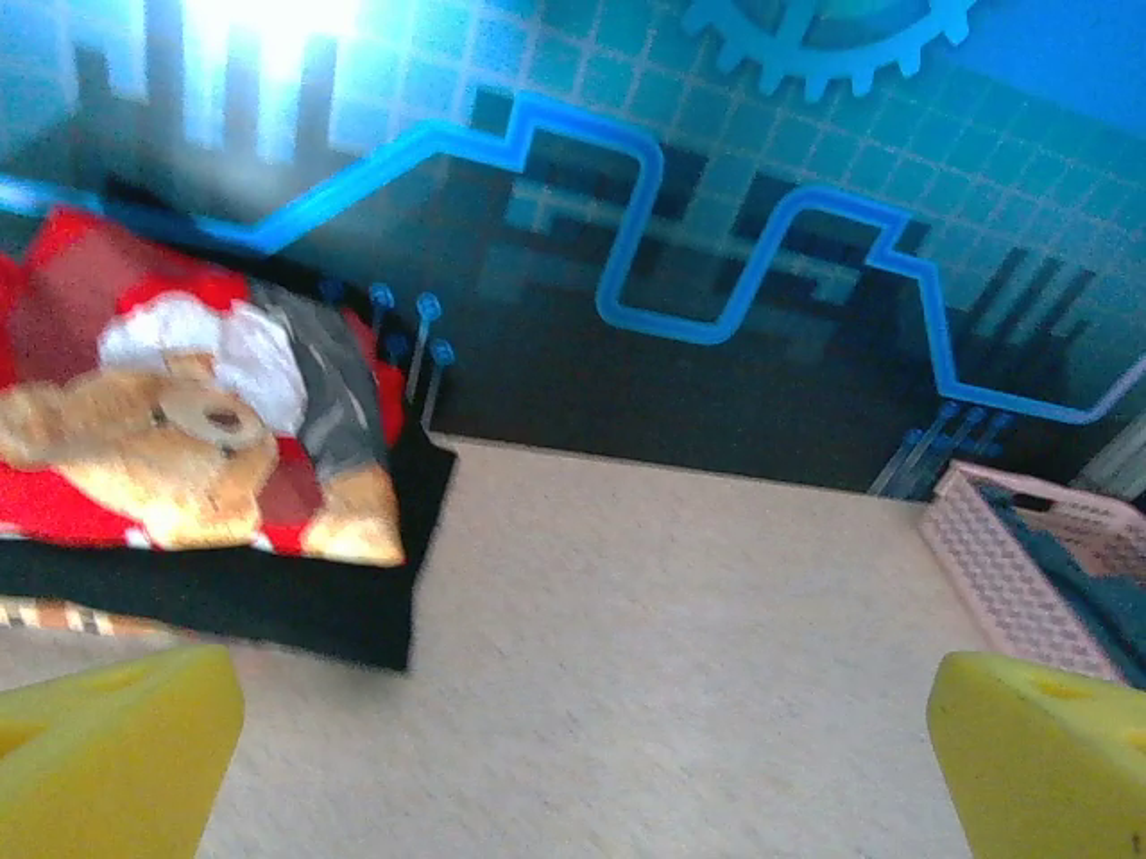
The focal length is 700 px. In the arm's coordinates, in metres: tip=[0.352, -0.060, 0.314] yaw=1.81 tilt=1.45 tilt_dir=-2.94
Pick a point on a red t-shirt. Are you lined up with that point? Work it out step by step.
Red t-shirt: at (196, 421)
Going straight down, the gripper lands: below the picture
Gap right in the picture ≈ -0.164 m
Gap up in the picture ≈ 0.251 m
Picture right, in the arm's axes = (cos(yaw), sin(yaw)) = (cos(1.81), sin(1.81)) = (-0.237, 0.972)
Picture up, in the arm's axes = (-sin(yaw), cos(yaw)) = (-0.972, -0.237)
Move = gap right × picture right + gap up × picture up = -0.164 × (-0.237, 0.972) + 0.251 × (-0.972, -0.237) = (-0.205, -0.219) m
Goal = tip + move = (0.352, -0.060) + (-0.205, -0.219) = (0.147, -0.279) m
Distance to move = √((-0.205)² + (-0.219)²) = 0.300 m
Lined up (within 0.02 m)? 0.300 ≥ 0.02, so no
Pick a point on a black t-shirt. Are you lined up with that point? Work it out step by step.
Black t-shirt: at (233, 600)
Going straight down, the gripper lands: below the picture
Gap right in the picture ≈ -0.117 m
Gap up in the picture ≈ 0.189 m
Picture right, in the arm's axes = (cos(yaw), sin(yaw)) = (cos(1.81), sin(1.81)) = (-0.237, 0.972)
Picture up, in the arm's axes = (-sin(yaw), cos(yaw)) = (-0.972, -0.237)
Move = gap right × picture right + gap up × picture up = -0.117 × (-0.237, 0.972) + 0.189 × (-0.972, -0.237) = (-0.156, -0.159) m
Goal = tip + move = (0.352, -0.060) + (-0.156, -0.159) = (0.196, -0.219) m
Distance to move = √((-0.156)² + (-0.159)²) = 0.223 m
Lined up (within 0.02 m)? 0.223 ≥ 0.02, so no
